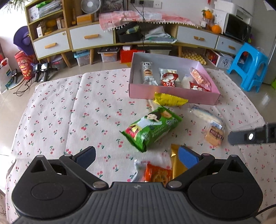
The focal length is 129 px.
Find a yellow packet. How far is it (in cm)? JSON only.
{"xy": [170, 100], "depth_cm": 24.1}
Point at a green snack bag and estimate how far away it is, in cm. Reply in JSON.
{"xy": [151, 128], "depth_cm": 21.4}
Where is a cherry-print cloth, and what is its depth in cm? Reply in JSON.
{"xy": [72, 96], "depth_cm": 32.7}
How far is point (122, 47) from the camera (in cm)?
102.0
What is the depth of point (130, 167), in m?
0.213
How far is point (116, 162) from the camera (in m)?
0.219
